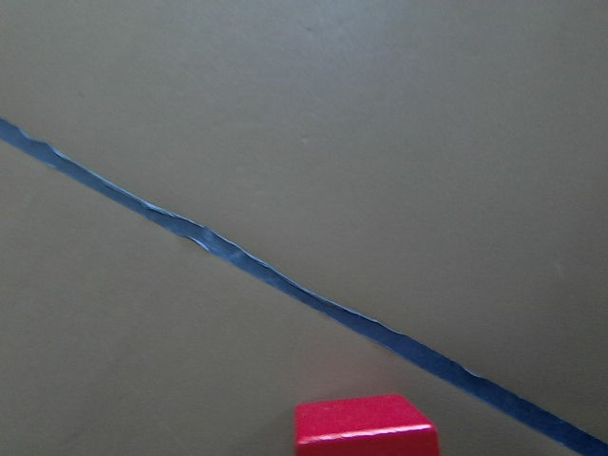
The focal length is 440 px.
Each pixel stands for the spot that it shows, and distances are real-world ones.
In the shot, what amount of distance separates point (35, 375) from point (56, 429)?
26mm

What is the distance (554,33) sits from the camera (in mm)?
227

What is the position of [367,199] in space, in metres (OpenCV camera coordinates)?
(0.030, -0.015, 0.210)

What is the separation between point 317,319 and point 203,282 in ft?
0.181

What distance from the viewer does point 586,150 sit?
8.56 inches

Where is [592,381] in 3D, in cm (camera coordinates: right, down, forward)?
(13.1, 6.9, 20.0)

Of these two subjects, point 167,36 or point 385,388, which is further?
point 167,36

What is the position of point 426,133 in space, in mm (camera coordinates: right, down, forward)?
(59, -48, 216)

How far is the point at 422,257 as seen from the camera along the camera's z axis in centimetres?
20.7

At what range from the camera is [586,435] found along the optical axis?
0.196m

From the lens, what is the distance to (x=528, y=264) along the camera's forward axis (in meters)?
0.208

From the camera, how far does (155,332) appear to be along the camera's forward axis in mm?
201

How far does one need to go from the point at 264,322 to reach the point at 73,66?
157mm

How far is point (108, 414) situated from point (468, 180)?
19.7 cm

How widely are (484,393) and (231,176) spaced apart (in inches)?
6.02

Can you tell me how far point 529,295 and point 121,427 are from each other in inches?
7.65

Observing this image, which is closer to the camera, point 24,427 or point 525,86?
point 24,427

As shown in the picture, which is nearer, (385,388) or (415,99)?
(385,388)

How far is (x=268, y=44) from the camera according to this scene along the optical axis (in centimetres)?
22.3

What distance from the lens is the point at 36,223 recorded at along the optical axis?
207 millimetres

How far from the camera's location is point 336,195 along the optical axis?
0.209m
